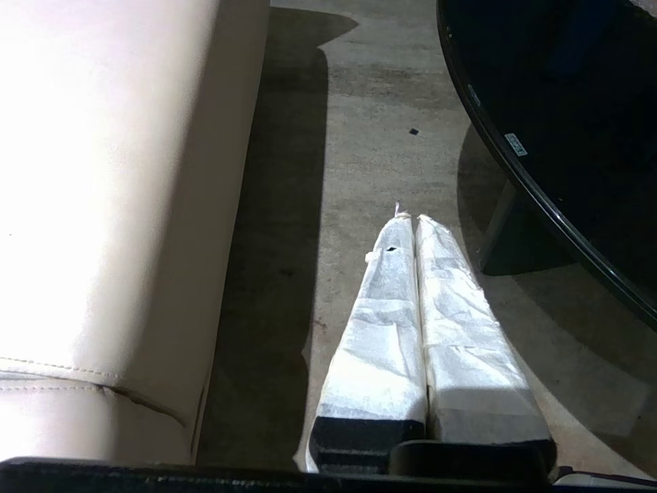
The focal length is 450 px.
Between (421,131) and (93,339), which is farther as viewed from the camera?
(421,131)

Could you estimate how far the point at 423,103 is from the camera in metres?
1.015

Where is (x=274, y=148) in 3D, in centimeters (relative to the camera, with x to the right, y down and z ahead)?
(-10.9, -20.1, 92.7)

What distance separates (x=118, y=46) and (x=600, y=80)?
454 millimetres

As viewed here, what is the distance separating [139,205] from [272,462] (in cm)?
45.0

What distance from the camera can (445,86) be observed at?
1046 millimetres

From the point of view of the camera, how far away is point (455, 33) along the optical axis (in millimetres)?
442

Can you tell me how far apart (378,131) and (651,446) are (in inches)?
29.99

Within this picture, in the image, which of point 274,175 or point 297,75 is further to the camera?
point 297,75

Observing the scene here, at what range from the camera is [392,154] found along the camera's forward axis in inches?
36.82

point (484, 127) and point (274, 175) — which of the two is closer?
point (484, 127)

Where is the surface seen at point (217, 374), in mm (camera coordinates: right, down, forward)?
(-169, 197, 696)

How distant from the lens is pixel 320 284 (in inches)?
30.56

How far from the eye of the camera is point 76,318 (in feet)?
0.986

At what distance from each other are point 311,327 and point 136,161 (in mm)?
447

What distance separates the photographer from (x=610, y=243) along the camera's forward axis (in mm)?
324

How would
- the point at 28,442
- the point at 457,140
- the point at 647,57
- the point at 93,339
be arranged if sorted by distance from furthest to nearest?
1. the point at 457,140
2. the point at 647,57
3. the point at 93,339
4. the point at 28,442

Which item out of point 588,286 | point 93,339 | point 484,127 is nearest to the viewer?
point 93,339

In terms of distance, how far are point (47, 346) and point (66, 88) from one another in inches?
8.34

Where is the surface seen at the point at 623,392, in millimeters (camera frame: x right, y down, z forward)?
(488, 242, 682)

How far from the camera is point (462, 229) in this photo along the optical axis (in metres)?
0.847

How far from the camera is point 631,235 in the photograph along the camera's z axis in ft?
1.079

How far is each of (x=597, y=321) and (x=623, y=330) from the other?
0.163ft
